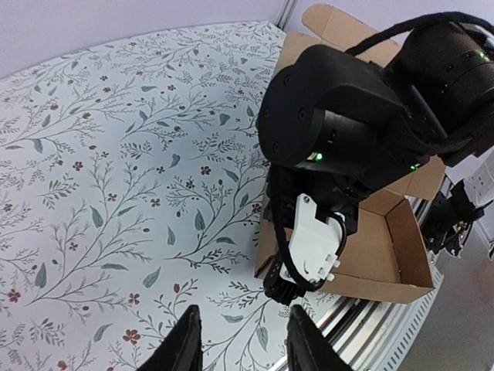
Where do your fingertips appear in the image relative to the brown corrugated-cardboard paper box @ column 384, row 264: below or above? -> below
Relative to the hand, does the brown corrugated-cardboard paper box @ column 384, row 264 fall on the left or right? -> right
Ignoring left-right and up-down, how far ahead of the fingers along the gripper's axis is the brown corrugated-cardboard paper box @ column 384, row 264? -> 0.227 metres
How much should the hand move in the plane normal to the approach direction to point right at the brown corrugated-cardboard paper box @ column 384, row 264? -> right 0.232 metres / down 0.198 metres
